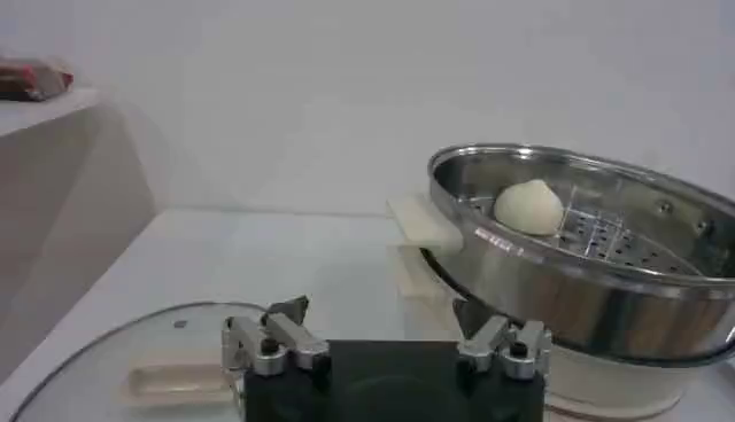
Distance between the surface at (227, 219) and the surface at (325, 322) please 12.7 inches
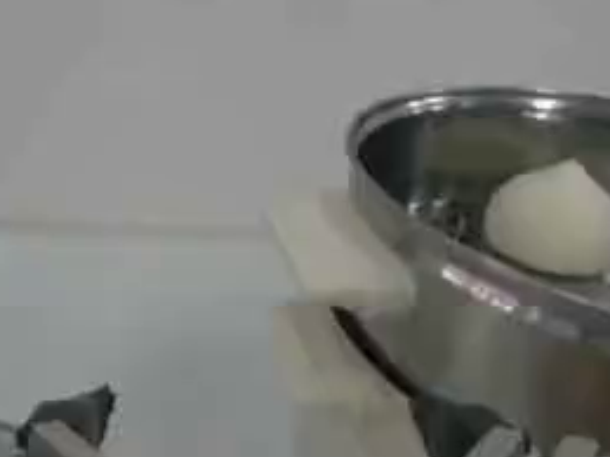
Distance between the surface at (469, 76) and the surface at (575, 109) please 8.7 inches
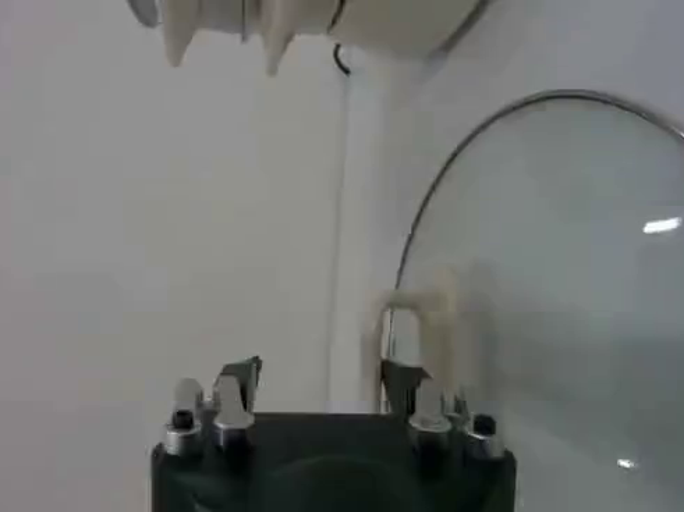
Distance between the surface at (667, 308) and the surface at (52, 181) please 24.1 inches
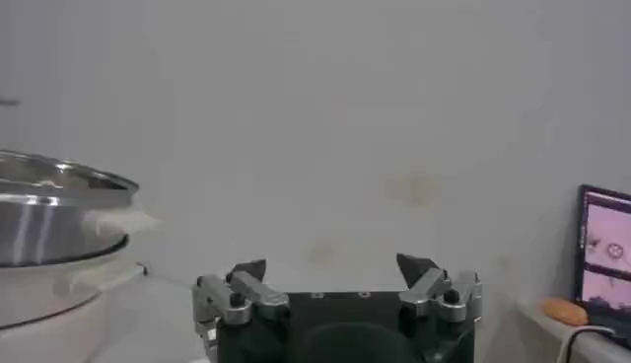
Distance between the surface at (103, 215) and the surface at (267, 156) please 15.0 inches
